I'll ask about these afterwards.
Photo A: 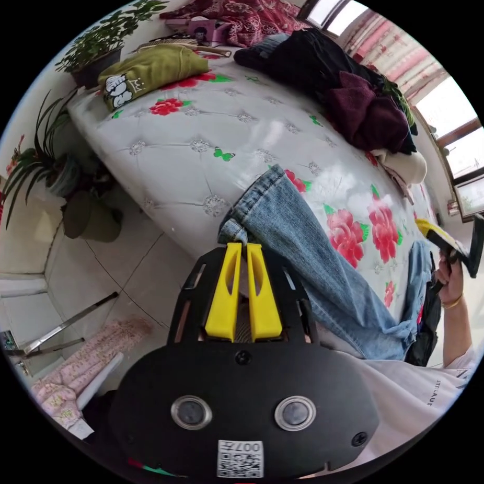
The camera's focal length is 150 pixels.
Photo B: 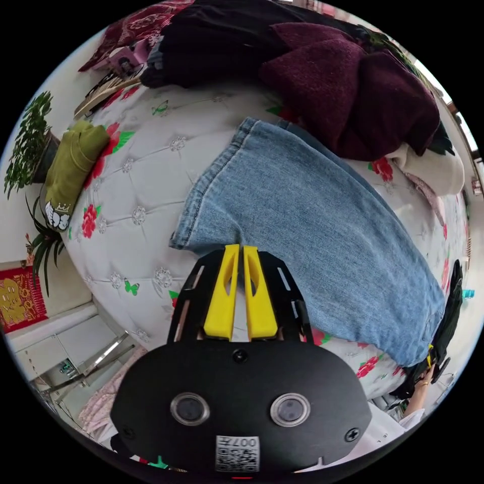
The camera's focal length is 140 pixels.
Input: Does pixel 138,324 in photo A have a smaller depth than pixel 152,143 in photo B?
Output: no
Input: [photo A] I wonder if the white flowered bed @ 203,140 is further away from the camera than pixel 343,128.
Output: no
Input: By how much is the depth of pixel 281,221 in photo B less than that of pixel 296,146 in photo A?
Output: 0.08 m
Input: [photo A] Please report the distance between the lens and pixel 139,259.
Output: 0.86 m
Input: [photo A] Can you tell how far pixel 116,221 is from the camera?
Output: 0.79 m
